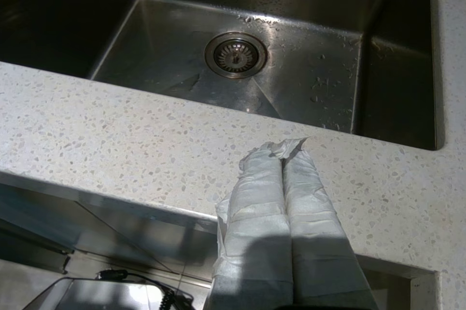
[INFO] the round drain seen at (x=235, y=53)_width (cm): 11
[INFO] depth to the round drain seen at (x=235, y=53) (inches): 23
